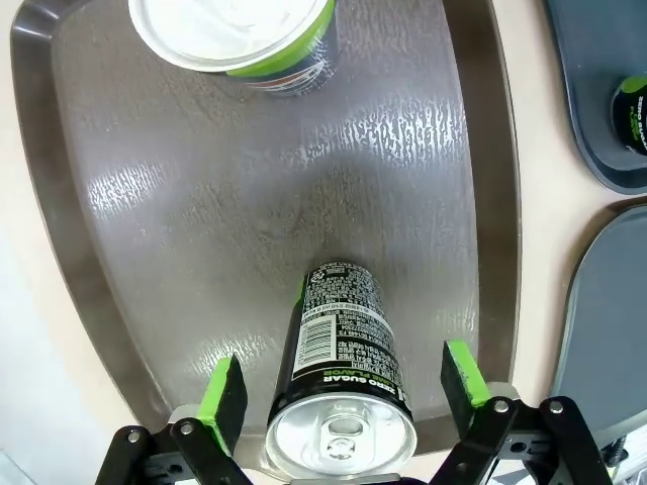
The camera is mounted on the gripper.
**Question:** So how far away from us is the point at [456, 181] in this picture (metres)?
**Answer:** Around 0.196 metres.

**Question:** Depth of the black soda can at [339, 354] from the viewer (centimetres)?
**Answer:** Around 12.5 centimetres.

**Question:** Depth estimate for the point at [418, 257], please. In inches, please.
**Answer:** Around 8.4 inches.

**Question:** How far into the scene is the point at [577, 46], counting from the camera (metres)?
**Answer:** Around 0.158 metres.

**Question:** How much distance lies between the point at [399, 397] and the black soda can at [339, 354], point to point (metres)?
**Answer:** Around 0.026 metres.

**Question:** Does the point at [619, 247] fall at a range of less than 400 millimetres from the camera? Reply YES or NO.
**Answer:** YES.

